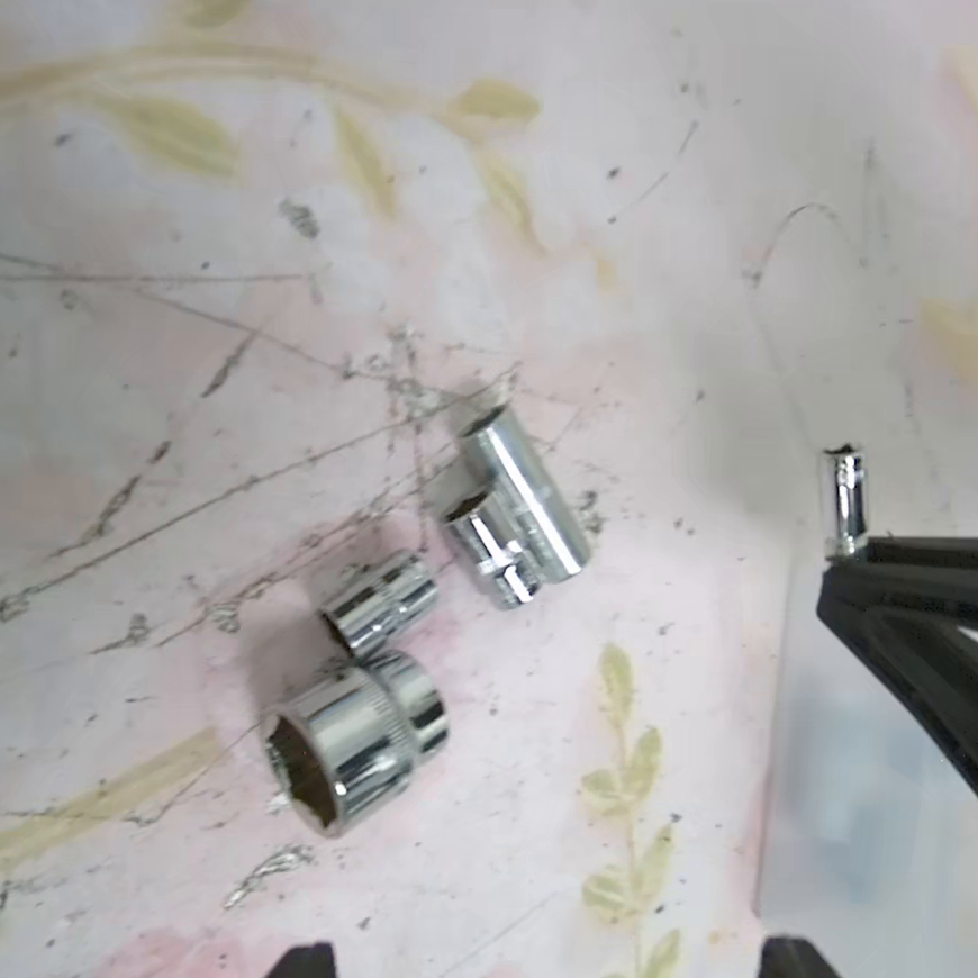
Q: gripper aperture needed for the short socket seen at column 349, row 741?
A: 2.9 centimetres
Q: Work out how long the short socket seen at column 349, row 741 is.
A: 4.2 centimetres
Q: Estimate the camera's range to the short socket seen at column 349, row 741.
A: 16.0 centimetres
